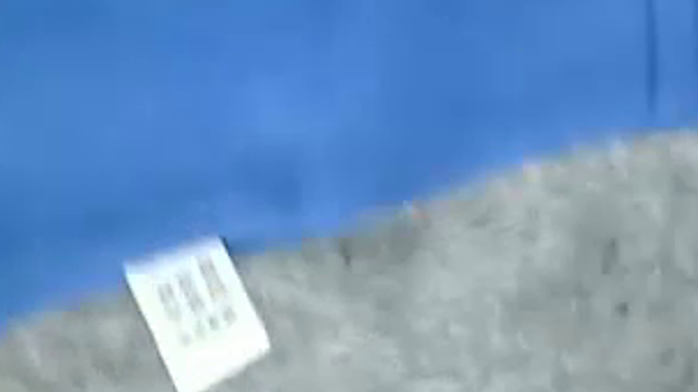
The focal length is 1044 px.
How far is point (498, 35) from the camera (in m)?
0.141
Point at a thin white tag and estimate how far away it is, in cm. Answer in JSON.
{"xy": [199, 316], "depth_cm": 17.3}
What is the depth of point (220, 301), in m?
0.171
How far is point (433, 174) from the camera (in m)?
0.154
